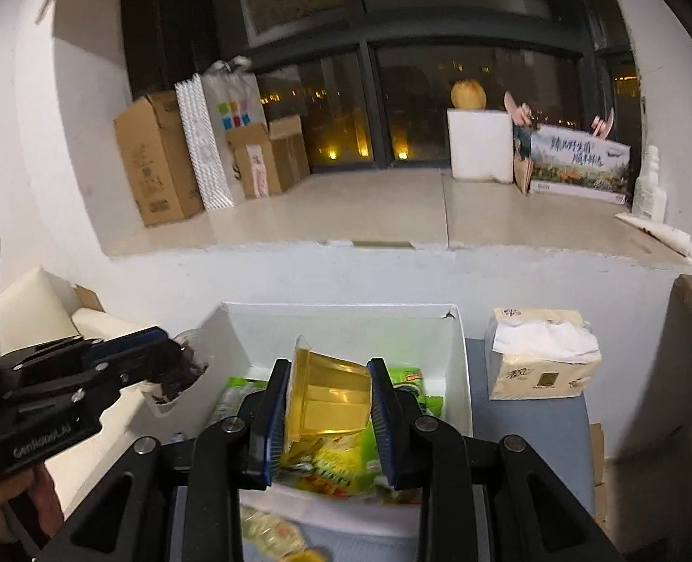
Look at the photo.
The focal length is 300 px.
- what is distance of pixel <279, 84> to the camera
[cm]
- About 83.1 cm
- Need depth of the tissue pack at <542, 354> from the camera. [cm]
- About 25.7 cm
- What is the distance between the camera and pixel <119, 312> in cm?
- About 81.5 cm
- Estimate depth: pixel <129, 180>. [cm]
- About 72.1 cm
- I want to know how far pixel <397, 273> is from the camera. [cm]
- About 44.1 cm
